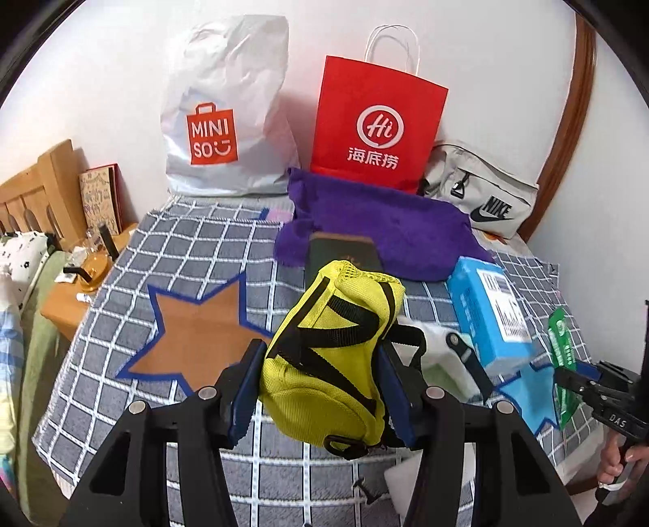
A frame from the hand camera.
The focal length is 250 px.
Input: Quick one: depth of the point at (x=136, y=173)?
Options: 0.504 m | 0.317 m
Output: 0.504 m
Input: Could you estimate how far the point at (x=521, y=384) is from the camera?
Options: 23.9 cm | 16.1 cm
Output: 23.9 cm
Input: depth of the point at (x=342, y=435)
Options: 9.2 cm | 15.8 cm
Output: 9.2 cm
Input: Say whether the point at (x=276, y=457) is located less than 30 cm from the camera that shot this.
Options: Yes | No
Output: Yes
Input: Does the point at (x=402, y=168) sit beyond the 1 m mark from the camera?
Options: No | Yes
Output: No
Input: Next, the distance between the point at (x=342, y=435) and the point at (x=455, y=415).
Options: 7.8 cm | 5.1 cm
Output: 5.1 cm
